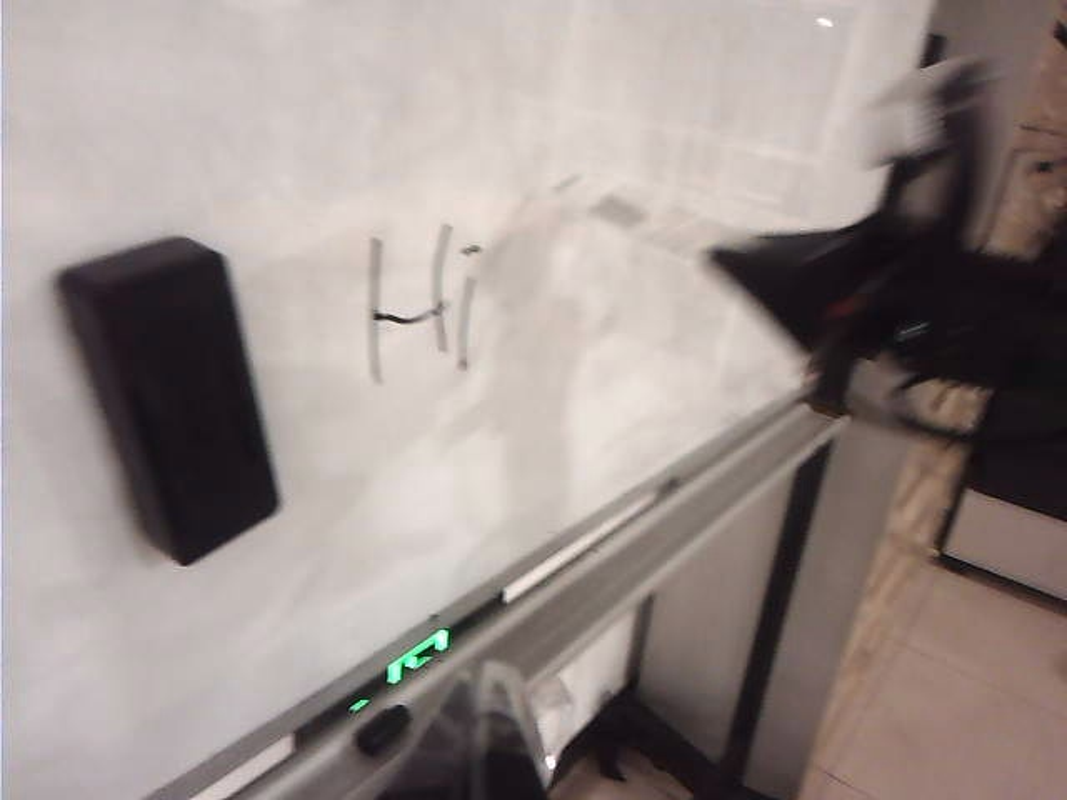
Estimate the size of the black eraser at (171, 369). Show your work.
Real span ≈ 12.5 cm
Opposite edges: (131, 249), (228, 542)
Span in the image = √((228 - 131)² + (542 - 249)²) = 309 px
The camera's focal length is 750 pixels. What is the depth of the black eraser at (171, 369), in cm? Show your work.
Distance = focal length × real span / span in the image = 750 × 12.5 / 309 = 30.3 cm
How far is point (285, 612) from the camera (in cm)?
40.6
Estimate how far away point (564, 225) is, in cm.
47.5
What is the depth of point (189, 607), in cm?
35.4
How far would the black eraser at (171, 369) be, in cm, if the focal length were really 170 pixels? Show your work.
Distance = focal length × real span / span in the image = 170 × 12.5 / 309 = 6.9 cm
